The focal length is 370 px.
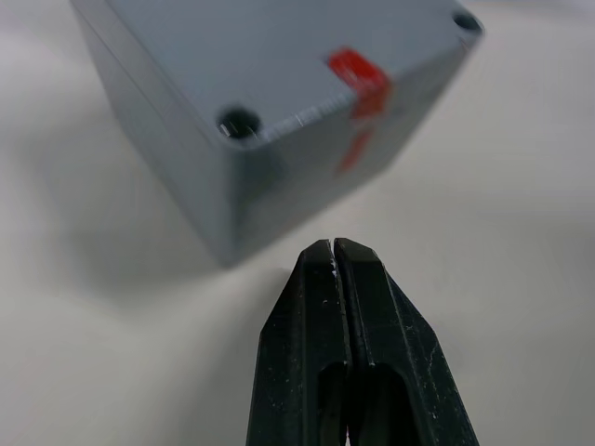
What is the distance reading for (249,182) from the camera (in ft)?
0.235

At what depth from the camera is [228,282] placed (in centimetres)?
10.2

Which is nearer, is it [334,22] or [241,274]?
[334,22]

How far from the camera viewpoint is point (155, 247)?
0.337ft

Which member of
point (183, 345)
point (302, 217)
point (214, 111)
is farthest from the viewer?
point (302, 217)

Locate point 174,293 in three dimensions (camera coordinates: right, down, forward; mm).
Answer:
(-33, 19, 98)

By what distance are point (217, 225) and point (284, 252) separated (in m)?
0.026

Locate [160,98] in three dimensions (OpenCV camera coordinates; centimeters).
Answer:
(-2.8, -2.6, 7.4)

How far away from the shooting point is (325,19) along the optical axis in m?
0.084

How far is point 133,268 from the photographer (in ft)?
0.324

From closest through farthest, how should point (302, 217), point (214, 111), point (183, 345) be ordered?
point (214, 111) < point (183, 345) < point (302, 217)

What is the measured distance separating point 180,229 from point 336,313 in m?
0.061

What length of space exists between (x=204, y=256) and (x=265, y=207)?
2.9 centimetres

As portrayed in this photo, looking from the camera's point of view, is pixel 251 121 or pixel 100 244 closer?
pixel 251 121

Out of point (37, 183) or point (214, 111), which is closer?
point (214, 111)

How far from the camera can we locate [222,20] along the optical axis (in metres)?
0.077

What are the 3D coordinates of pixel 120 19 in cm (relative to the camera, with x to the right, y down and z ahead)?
(-3.5, -4.1, 7.2)

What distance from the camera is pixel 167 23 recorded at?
2.88 inches

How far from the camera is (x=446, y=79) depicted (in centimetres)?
10.0

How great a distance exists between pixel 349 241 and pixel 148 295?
0.055 m

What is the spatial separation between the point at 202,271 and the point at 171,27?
0.200 ft

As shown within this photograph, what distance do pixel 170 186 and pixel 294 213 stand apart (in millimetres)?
37

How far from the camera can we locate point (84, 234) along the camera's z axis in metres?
0.100
